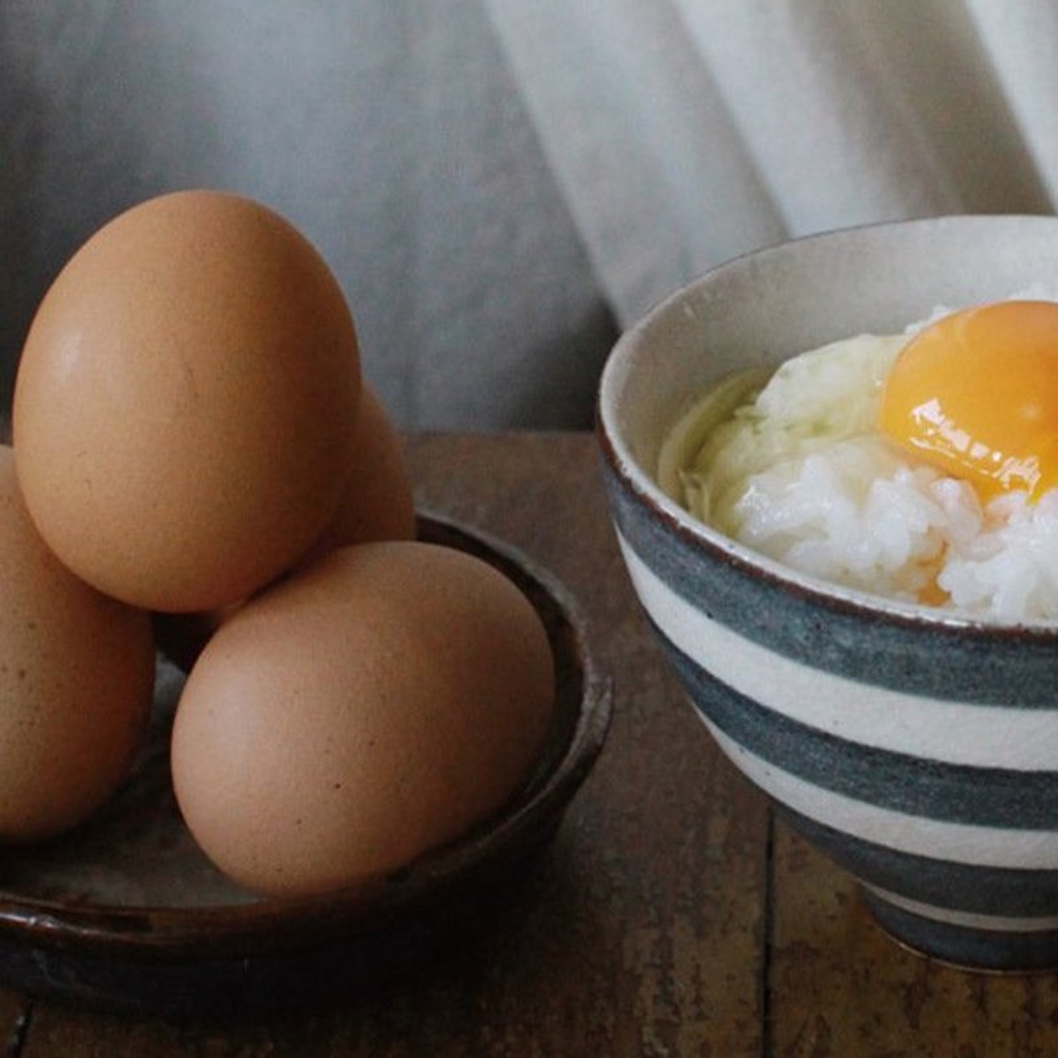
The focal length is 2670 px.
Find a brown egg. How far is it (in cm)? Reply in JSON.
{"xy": [188, 401], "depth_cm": 35.2}
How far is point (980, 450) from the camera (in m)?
0.348
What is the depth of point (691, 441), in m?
0.379
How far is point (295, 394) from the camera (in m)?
0.359
